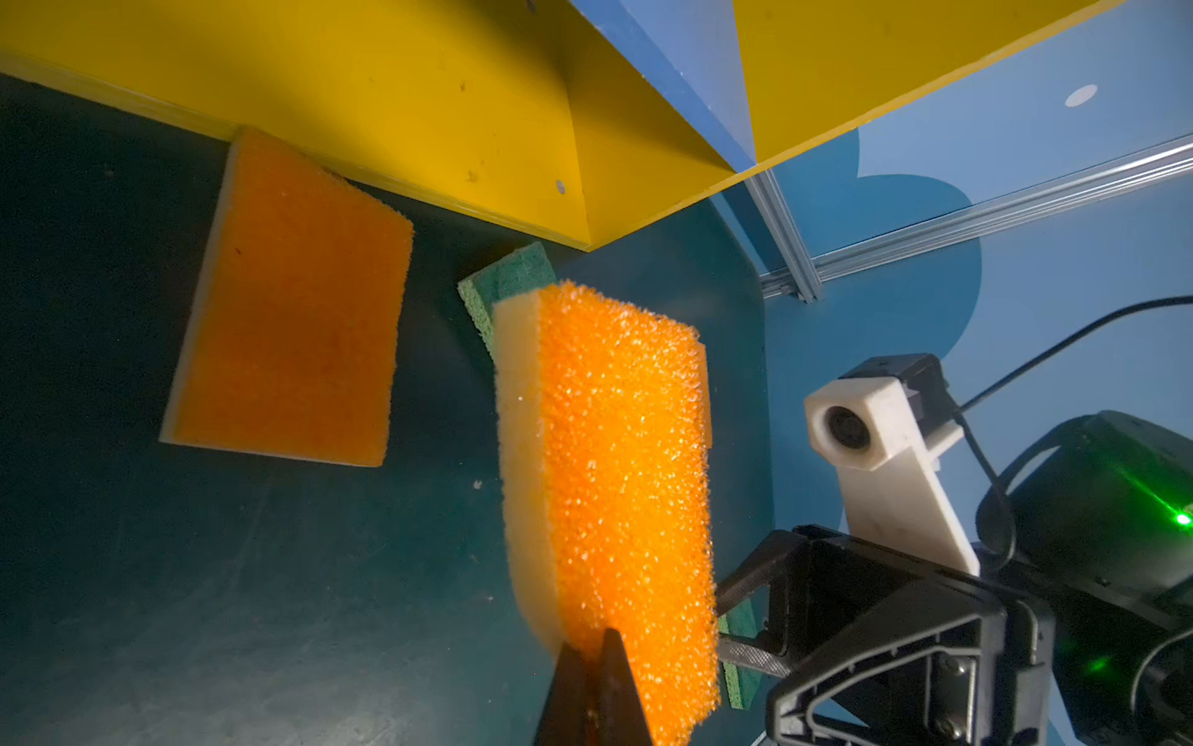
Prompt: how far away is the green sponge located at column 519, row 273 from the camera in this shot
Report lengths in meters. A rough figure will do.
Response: 0.26 m

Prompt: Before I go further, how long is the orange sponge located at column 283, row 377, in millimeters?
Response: 112 mm

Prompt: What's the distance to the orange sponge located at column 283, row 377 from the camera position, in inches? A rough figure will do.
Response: 6 in

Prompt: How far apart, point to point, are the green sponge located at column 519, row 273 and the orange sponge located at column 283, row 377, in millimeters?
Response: 143 mm

